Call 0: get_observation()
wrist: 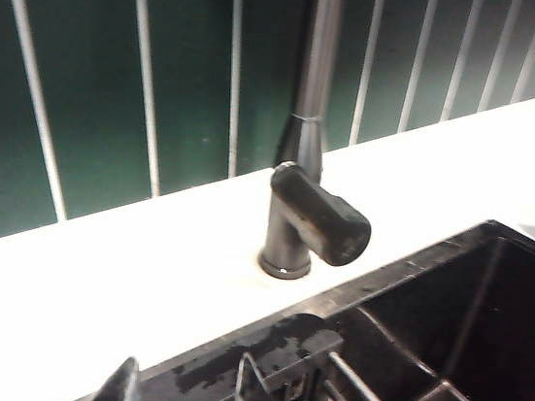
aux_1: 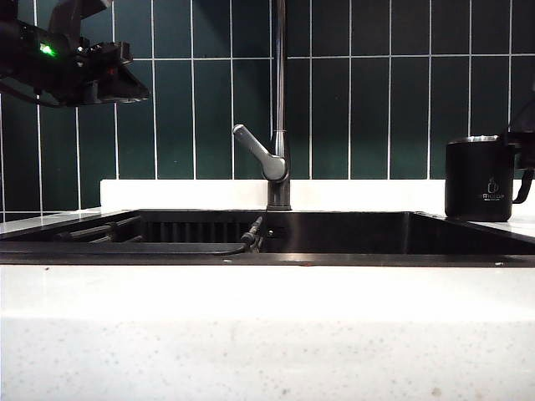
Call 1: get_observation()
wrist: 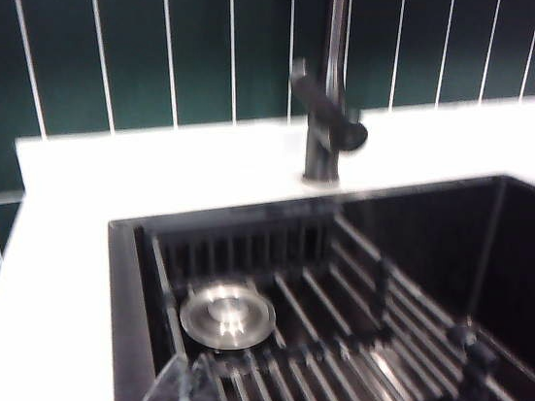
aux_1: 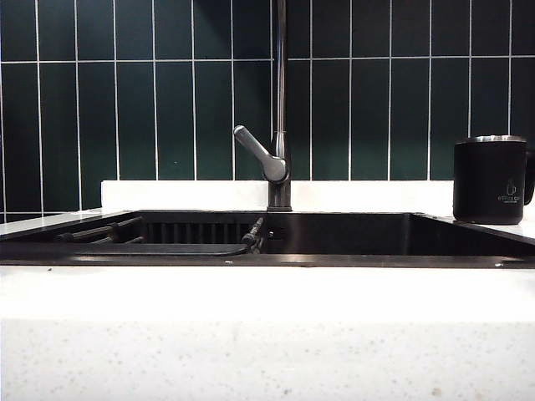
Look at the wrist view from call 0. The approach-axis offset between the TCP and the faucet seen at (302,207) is 17 cm.
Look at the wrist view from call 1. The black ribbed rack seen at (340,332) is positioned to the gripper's right.
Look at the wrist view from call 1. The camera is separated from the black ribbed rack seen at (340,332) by 42 cm.
